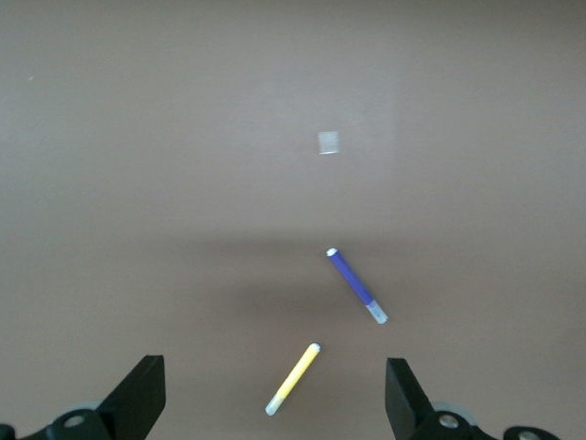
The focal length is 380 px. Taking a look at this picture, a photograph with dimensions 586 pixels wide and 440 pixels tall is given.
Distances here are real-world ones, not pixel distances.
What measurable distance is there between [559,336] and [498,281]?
0.424 feet

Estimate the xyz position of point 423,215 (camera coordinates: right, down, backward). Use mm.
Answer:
(185, -6, -528)

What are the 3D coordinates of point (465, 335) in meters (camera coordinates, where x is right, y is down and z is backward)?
(0.257, 0.172, -0.549)

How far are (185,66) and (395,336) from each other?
19.18 inches

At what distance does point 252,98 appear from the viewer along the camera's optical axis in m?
0.515

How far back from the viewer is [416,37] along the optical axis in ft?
1.631

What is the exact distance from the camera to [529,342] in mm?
547

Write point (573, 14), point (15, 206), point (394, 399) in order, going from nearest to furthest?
point (394, 399), point (573, 14), point (15, 206)

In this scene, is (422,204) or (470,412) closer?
(422,204)

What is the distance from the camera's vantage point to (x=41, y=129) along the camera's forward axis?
53.1cm

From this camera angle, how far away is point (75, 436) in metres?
0.098

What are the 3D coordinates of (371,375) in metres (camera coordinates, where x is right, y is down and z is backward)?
(0.119, 0.236, -0.562)

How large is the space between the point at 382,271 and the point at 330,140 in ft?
0.662

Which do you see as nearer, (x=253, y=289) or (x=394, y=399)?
(x=394, y=399)

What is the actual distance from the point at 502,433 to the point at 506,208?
0.352 m

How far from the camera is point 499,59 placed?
19.57 inches

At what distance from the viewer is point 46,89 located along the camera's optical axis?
52.3 centimetres

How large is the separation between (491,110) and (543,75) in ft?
0.269

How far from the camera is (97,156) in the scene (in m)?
0.533

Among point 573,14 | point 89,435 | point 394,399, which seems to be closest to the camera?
point 89,435

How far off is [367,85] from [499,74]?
0.178m

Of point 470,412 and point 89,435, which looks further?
point 470,412

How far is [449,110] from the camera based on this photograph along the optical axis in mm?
508
